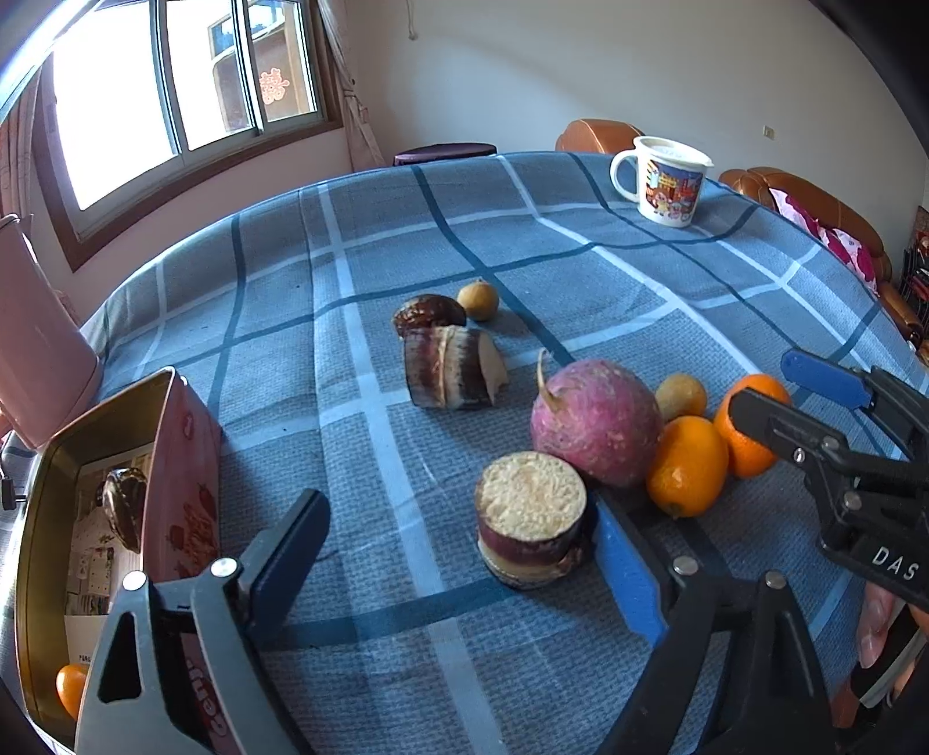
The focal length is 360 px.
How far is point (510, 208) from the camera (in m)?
0.339
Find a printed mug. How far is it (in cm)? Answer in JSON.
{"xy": [672, 169], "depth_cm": 27.2}
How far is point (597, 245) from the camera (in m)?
0.274
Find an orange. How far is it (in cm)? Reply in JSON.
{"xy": [685, 478], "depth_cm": 10.5}
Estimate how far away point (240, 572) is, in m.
0.064
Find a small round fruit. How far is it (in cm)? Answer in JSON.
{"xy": [479, 297], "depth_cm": 20.6}
